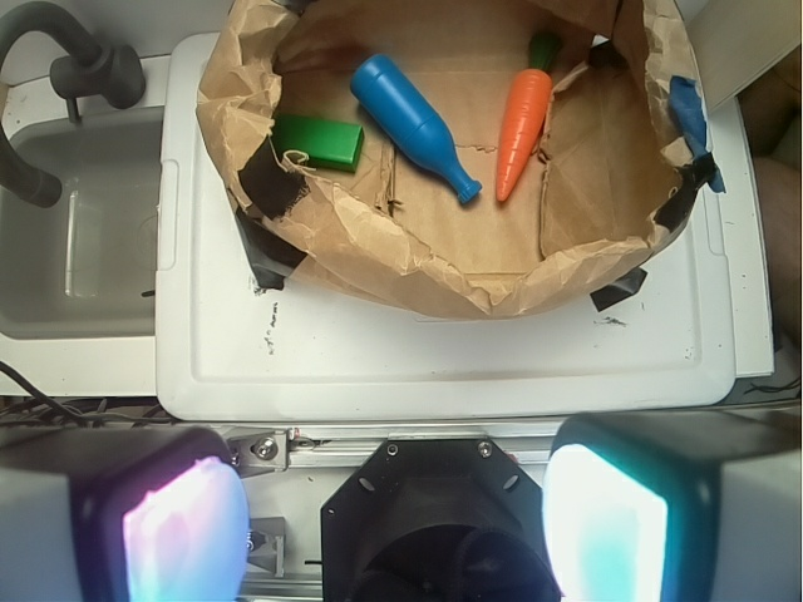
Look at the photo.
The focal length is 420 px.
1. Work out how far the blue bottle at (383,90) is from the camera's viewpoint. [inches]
10.3
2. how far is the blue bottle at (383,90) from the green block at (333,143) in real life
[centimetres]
4.8
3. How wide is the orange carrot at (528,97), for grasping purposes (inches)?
1.0
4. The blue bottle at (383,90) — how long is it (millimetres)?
111
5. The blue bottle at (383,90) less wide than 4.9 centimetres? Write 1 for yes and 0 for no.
1
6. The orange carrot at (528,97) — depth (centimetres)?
27.6
